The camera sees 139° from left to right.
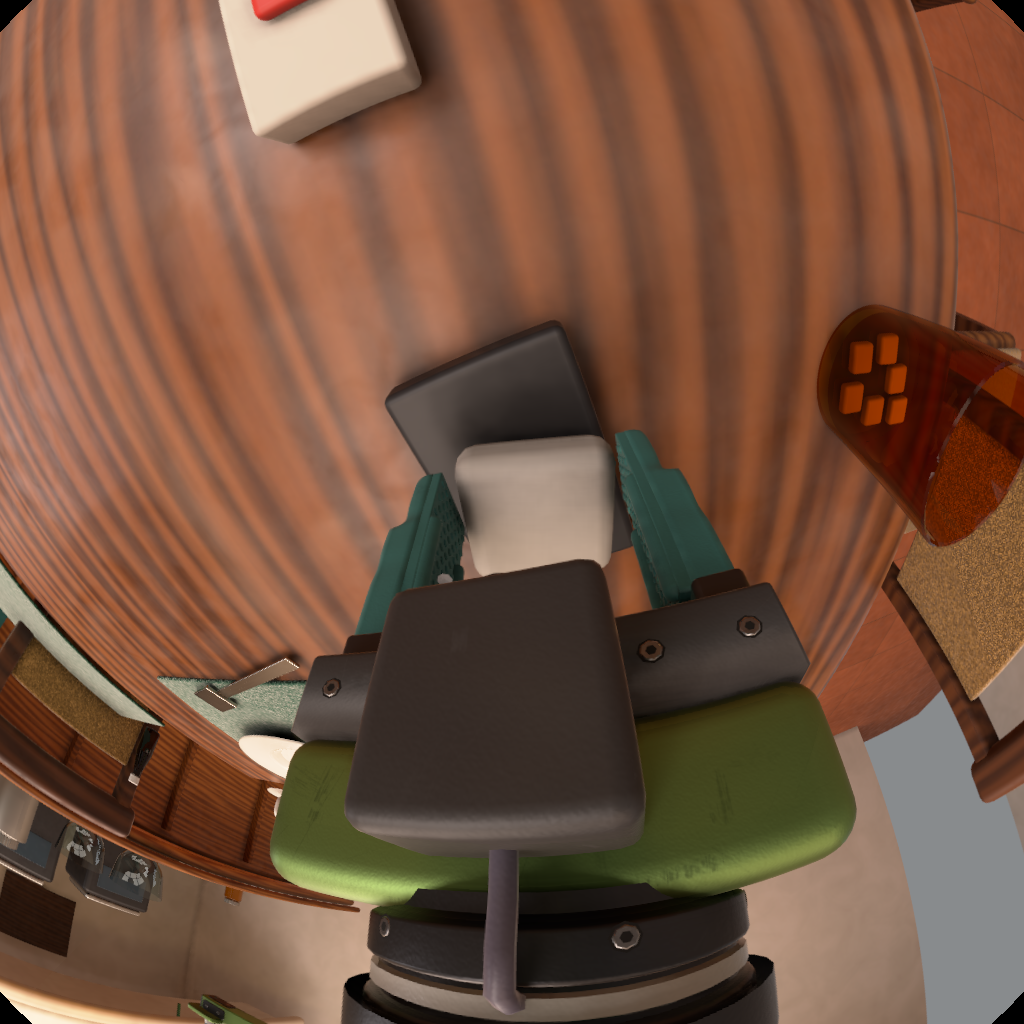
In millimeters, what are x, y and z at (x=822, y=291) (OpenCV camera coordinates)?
(145, -103, 141)

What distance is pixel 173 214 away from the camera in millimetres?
116

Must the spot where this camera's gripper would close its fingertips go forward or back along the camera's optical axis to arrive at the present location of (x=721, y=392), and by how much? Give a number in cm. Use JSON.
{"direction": "forward", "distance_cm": 2.0}

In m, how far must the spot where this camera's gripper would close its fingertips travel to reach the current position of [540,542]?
0.024

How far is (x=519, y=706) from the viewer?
0.041m

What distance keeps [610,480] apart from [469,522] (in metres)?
0.055

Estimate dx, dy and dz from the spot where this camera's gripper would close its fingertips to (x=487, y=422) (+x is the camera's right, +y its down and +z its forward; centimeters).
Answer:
(-1.9, -2.6, 1.3)

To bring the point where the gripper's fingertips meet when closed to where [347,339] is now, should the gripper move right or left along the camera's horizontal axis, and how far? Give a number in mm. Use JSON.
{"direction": "left", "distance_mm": 80}

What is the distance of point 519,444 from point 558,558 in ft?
0.162

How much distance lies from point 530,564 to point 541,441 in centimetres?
5.1

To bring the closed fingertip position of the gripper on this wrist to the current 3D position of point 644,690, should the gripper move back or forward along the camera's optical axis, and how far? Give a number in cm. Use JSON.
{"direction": "back", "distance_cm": 9.8}

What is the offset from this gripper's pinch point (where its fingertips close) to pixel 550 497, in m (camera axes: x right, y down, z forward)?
(0.005, 0.006, -0.005)

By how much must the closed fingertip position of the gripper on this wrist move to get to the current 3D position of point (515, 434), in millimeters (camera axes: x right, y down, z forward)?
(-7, -21, 16)

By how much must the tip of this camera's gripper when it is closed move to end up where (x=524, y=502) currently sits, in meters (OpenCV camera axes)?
(-0.004, 0.007, -0.004)

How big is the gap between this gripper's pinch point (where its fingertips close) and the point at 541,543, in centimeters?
2.5

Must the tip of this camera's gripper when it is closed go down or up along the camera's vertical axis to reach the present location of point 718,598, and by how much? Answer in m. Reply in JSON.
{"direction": "down", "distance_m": 0.026}

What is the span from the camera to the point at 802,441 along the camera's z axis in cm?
19.0

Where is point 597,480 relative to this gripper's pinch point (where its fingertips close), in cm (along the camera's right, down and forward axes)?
(2.2, 0.0, -1.0)

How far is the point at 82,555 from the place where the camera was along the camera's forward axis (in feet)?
0.835

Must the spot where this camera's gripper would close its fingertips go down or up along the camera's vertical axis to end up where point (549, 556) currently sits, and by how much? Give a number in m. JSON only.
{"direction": "down", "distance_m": 0.029}
